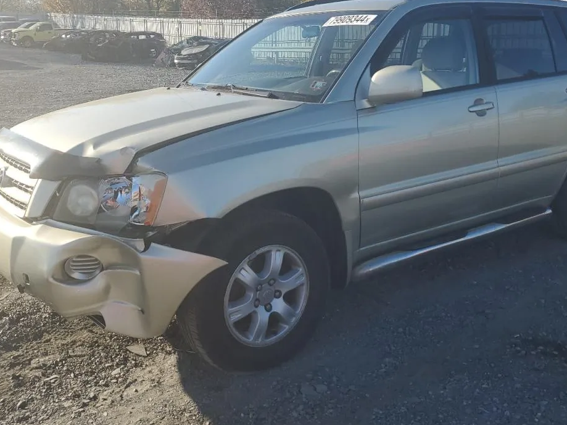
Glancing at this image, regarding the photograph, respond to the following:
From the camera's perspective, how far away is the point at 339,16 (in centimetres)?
416

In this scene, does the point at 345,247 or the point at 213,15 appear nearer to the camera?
the point at 345,247

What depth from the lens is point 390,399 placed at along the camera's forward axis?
3141 mm

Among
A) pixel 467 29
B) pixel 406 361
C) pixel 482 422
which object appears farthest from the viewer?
pixel 467 29

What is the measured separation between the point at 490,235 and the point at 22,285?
9.63 ft

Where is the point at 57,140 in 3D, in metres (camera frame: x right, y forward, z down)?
(-1.14, 3.28, -0.37)

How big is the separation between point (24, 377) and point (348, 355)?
5.55 feet

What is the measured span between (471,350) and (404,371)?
46 cm

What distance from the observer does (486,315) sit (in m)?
3.98

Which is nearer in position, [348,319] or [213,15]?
[348,319]

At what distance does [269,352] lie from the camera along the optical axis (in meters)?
3.35

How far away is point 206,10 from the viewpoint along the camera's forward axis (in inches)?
2285

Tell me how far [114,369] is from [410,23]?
2.67 meters

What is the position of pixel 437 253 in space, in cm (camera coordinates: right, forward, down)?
(98, 408, 26)

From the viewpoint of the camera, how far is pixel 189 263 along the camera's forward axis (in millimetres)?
2929

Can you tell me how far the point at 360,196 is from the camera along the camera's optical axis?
140 inches

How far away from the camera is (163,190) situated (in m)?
2.91

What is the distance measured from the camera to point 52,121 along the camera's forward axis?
3.70 meters

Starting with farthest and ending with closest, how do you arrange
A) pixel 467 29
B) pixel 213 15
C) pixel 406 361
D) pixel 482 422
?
pixel 213 15 → pixel 467 29 → pixel 406 361 → pixel 482 422

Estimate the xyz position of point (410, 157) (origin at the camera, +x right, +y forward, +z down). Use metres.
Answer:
(0.75, 3.75, -0.32)

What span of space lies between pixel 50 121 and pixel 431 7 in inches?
96.5

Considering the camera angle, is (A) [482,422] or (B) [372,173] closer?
(A) [482,422]

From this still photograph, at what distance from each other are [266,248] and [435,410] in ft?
3.65
